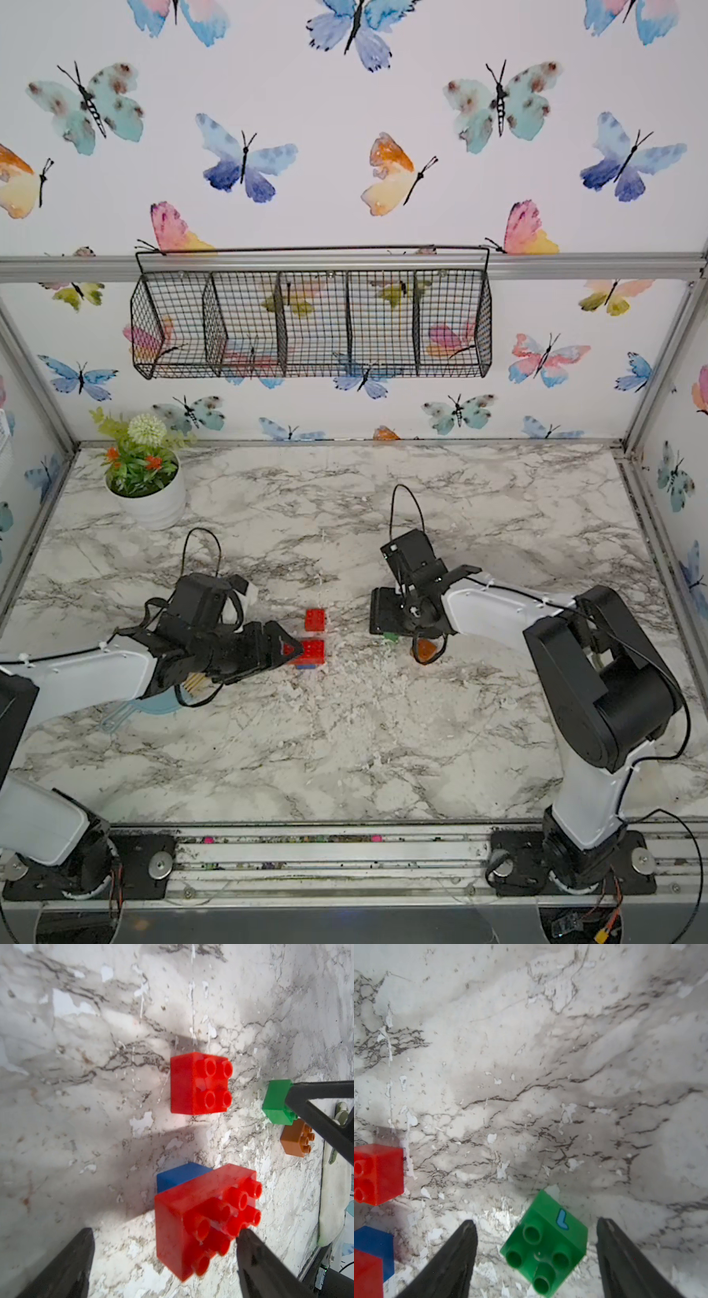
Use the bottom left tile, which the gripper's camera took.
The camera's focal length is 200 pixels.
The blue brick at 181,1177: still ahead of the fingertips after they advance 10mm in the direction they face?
Yep
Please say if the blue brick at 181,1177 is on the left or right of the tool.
Right
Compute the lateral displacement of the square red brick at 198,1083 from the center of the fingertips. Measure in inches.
Right 0.7in
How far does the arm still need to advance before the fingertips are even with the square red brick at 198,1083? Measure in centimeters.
Approx. 4.3cm
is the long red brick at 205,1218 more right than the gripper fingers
Yep
